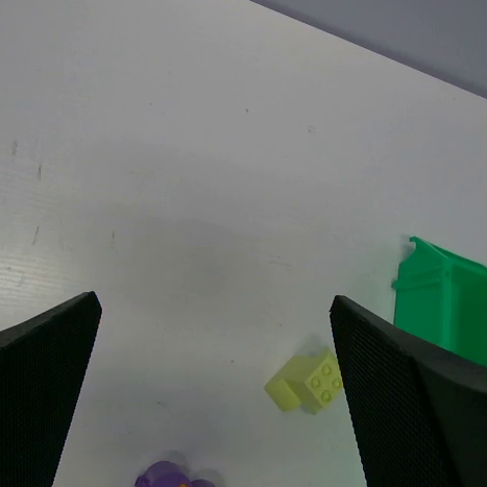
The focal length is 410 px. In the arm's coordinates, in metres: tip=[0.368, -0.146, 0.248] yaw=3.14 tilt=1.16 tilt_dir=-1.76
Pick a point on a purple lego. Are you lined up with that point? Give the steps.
Purple lego: pixel (164, 482)
Going straight down, the gripper lands at: (122, 331)
Gap right in the picture ~ 0.036 m
Gap up in the picture ~ -0.119 m
Picture right, in the arm's axes = (cos(yaw), sin(yaw)) = (cos(3.14), sin(3.14)) = (-1.000, 0.002)
Picture up, in the arm's axes = (-sin(yaw), cos(yaw)) = (-0.002, -1.000)
Move = gap right * picture right + gap up * picture up = 0.036 * (-1.000, 0.002) + (-0.119) * (-0.002, -1.000) = (-0.036, 0.119) m
Goal = tip + move = (0.368, -0.146) + (-0.036, 0.119) = (0.332, -0.027) m
Distance to move = sqrt((-0.036)**2 + 0.119**2) = 0.124 m
Lined up (within 0.02 m)? 0.124 >= 0.02, so no
